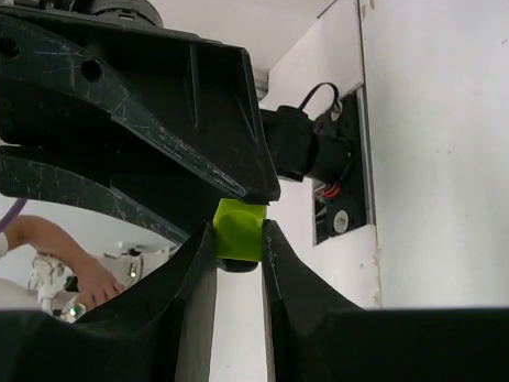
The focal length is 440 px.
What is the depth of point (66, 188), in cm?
18.8
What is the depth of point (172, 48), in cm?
18.2
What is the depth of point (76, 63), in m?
0.16
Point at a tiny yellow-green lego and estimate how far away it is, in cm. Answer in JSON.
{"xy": [238, 220], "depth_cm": 14.2}
